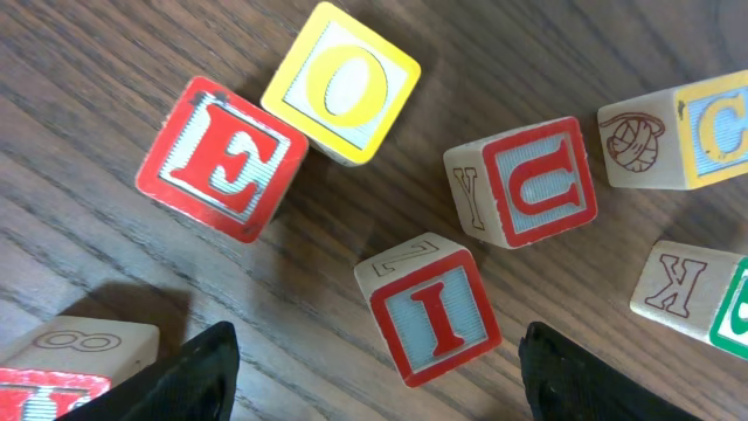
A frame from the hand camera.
The distance separating the red-edged wooden cube at (222, 164) and the block at (339, 91) is roughly 3.2 centimetres.
The true width of the red-edged wooden cube at (222, 164) is 3.1 centimetres.
The breadth of the block at (339, 91) is about 3.0 centimetres.
